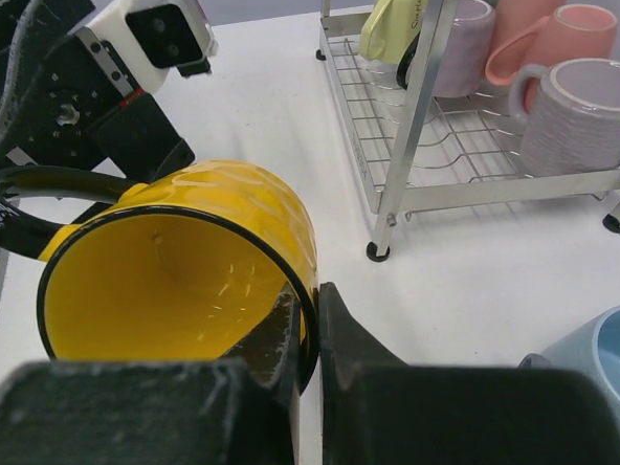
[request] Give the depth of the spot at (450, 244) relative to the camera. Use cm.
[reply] approx. 41.5 centimetres
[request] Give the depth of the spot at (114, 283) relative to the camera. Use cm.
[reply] approx. 15.5 centimetres
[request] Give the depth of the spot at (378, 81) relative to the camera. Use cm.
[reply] approx. 59.9 centimetres
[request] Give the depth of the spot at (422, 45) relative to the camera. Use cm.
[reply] approx. 23.9 centimetres
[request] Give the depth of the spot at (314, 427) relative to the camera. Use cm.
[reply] approx. 30.8 centimetres
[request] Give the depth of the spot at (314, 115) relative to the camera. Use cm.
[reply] approx. 55.2 centimetres
